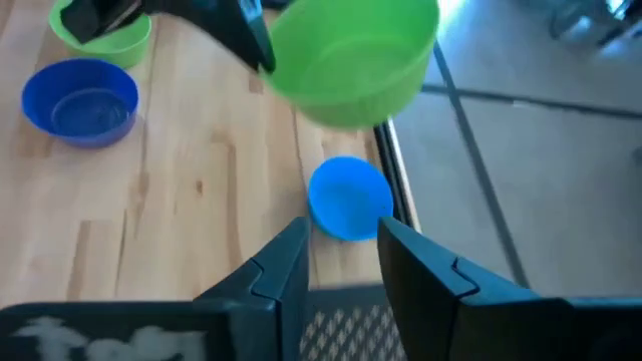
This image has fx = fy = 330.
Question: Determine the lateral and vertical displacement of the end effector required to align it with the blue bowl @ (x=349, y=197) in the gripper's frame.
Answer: right: 3.3 cm; down: 13.9 cm

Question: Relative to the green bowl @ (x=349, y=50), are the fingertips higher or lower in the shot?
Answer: lower

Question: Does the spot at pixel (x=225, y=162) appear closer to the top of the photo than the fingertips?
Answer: yes

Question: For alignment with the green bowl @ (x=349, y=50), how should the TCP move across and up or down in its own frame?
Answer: right: 1.3 cm; up: 6.0 cm

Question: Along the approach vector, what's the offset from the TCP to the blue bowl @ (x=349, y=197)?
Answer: ~34.9 cm

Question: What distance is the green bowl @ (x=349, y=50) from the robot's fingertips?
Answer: ~18.9 cm

